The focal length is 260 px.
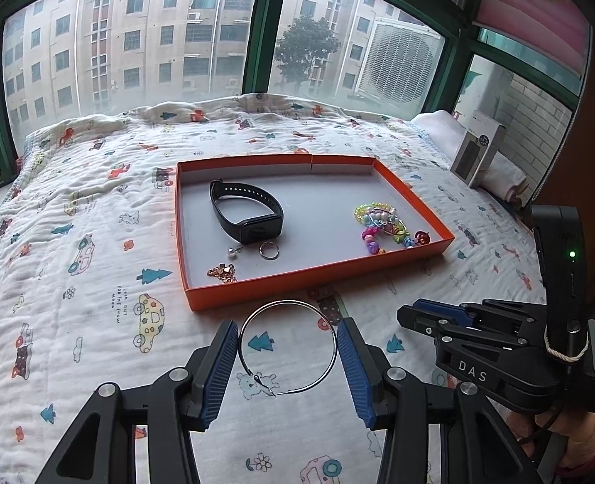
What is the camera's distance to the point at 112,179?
274mm

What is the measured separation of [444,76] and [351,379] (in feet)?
3.06

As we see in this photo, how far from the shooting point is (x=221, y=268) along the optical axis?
0.700 feet

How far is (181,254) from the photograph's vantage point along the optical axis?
0.621 feet

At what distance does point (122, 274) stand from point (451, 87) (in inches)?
38.90

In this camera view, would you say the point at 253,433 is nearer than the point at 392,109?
Yes

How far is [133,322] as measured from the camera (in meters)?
0.16

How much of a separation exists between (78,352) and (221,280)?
14.1 centimetres

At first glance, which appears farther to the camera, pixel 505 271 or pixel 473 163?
pixel 473 163

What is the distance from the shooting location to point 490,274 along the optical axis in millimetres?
288

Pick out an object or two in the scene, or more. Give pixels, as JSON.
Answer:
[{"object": "large hoop earring", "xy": [288, 347]}]

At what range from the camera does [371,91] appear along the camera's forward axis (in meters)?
0.62

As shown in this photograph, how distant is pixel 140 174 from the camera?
0.29 metres

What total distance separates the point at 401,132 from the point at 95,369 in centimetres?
77.5

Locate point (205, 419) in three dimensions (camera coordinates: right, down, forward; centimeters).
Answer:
(-2.8, 5.4, 6.0)

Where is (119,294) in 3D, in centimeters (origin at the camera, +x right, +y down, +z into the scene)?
(-15.1, 4.2, 17.6)

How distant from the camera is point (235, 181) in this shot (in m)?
0.32

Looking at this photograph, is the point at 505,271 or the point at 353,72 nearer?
the point at 505,271
